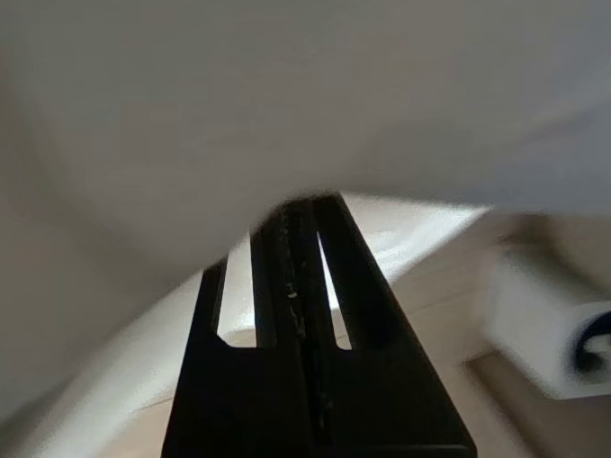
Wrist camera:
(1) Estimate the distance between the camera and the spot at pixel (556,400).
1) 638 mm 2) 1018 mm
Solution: 1) 638 mm
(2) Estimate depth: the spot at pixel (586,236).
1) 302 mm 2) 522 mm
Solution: 2) 522 mm
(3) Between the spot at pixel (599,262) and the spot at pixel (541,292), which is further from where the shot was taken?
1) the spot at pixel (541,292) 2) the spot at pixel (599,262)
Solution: 1) the spot at pixel (541,292)
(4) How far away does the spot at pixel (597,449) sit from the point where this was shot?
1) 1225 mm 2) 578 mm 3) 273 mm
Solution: 2) 578 mm
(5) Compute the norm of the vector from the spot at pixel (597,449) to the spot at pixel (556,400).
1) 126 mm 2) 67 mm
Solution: 2) 67 mm
